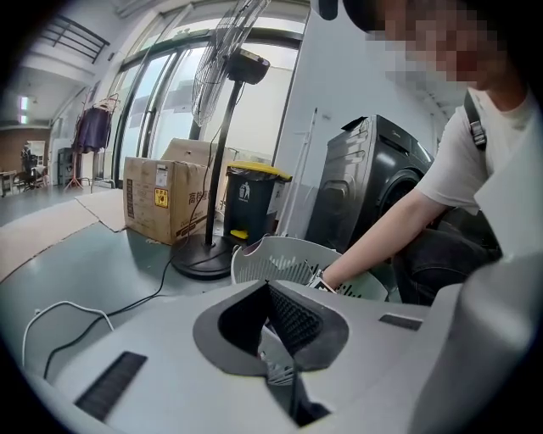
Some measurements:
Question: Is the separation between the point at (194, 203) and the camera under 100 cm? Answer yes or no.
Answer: Yes.

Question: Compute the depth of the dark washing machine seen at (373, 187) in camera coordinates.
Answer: 40.9 cm.

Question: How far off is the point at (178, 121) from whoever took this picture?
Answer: 116.5 cm.

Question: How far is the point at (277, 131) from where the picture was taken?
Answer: 123.3 cm.

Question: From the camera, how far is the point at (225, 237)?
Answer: 85.2 cm.

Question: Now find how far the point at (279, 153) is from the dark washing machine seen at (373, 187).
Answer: 83.6 cm.

